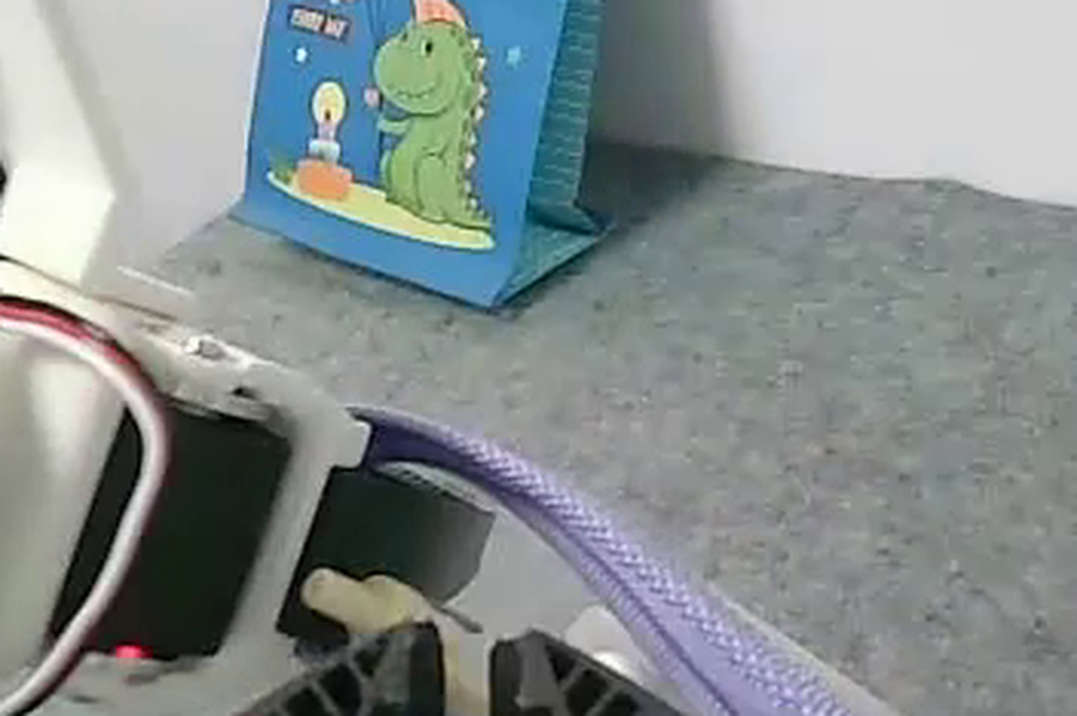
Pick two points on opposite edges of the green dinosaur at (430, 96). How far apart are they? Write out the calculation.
Actual span ≈ 9.2 cm
Edges: (427, 10), (435, 221)
Apparent span = √((435 − 427)² + (221 − 10)²) = 211 px
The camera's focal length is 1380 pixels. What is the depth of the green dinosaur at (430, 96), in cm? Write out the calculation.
Depth = focal length × actual span / apparent span = 1380 × 9.2 / 211 = 60.2 cm
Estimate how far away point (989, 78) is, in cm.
54.2
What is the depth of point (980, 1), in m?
0.525
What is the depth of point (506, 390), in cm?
54.7
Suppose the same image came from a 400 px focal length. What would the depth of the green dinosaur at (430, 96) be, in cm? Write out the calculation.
Depth = focal length × actual span / apparent span = 400 × 9.2 / 211 = 17.4 cm
